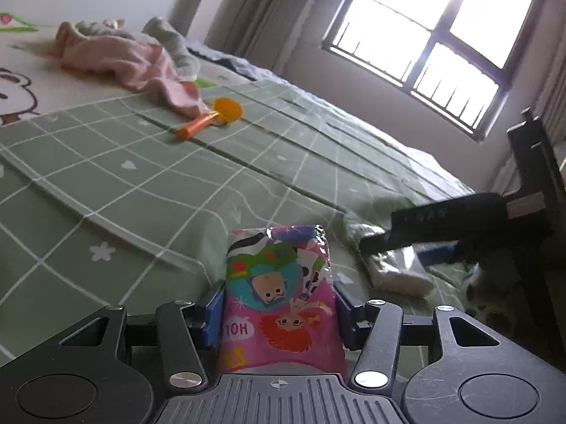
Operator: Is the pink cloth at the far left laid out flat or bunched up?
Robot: Bunched up
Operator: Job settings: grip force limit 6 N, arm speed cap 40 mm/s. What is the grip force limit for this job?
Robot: 6 N
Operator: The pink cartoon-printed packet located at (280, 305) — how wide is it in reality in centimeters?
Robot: 4.3
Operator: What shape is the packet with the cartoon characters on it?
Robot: It is roughly rectangular, taller than it is wide.
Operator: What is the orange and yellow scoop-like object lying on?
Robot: The green checked fabric
